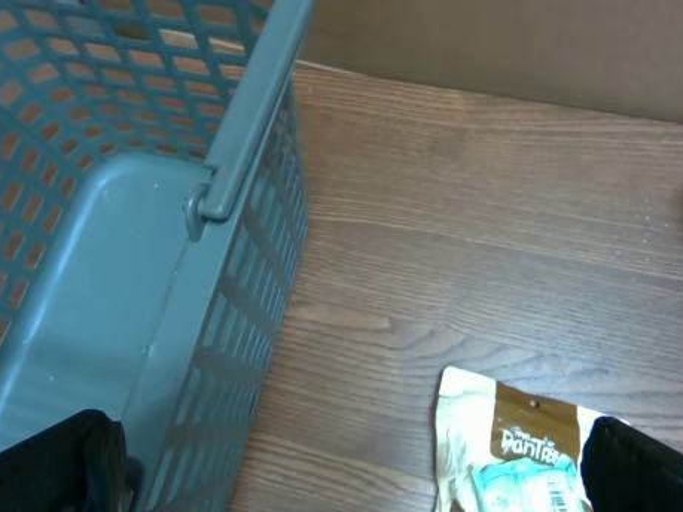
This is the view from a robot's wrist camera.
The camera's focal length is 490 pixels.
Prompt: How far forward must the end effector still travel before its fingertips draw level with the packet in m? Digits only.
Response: 0.207

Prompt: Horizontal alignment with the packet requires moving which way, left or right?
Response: right

